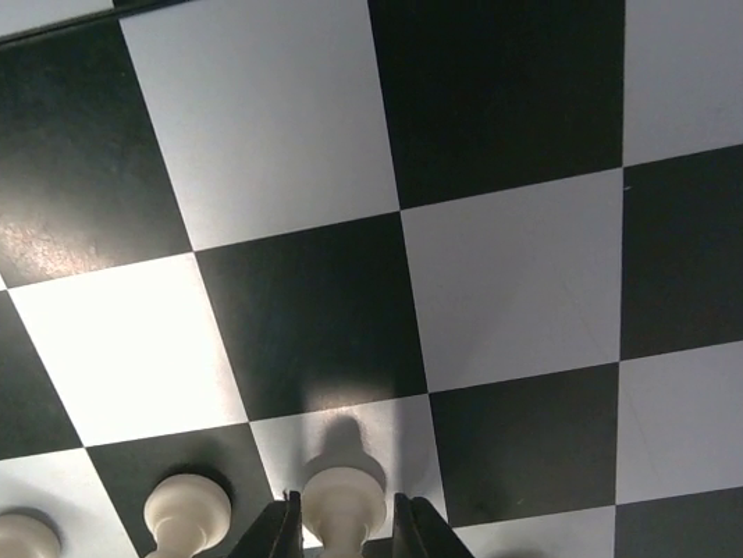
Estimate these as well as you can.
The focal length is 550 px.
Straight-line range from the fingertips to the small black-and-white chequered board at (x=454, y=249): 2 inches.
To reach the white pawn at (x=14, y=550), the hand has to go left.
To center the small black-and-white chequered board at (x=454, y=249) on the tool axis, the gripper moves 1 inch to the right and 2 inches up.
